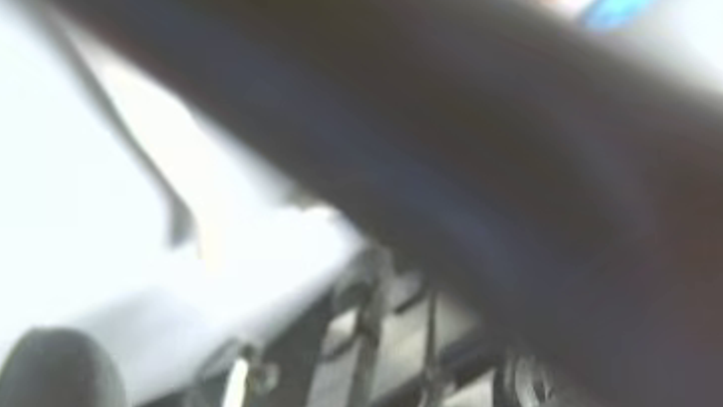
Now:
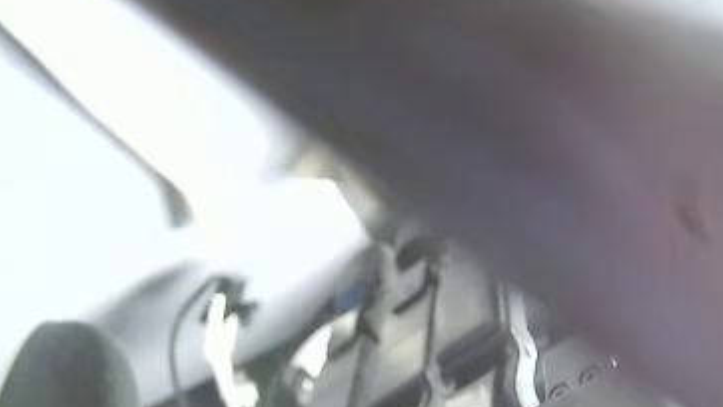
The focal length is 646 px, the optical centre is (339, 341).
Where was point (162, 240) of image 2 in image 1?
[162, 256]
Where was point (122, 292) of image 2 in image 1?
[109, 305]
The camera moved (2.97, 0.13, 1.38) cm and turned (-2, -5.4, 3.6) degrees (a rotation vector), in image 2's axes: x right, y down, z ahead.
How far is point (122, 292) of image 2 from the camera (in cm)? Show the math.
Same point in image 1: (109, 305)
Lens distortion: small
With the camera's turn undone = (109, 305) rotated by (2, 5.4, -3.6) degrees = (173, 296)
Disparity in x = 173 - 122 = 51 px
Pixels from centre = 173 - 339 = -166 px
Depth = (focal length * move right - pixels from centre * move ahead) / disparity = (646 * 2.97 - (-166) * 1.38) / 51 = (1918.62 - (-229.08)) / 51 = 2147.7 / 51 = 42.1 cm
